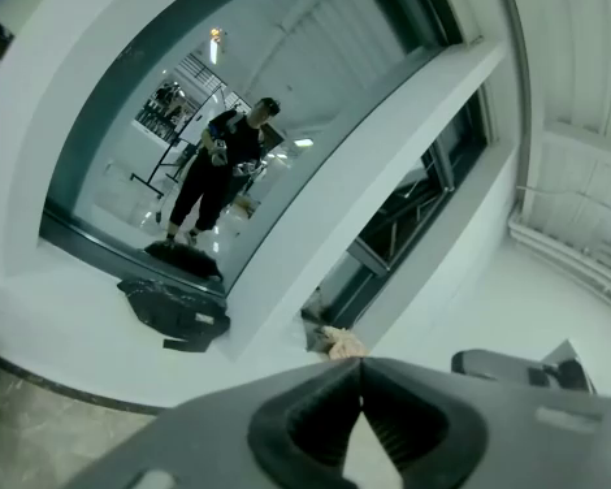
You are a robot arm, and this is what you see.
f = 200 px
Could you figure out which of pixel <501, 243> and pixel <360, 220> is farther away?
Pixel <501, 243>
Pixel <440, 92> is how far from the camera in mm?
538 millimeters
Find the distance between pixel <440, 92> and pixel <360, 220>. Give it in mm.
613 millimeters
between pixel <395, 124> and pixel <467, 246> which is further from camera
Pixel <467, 246>
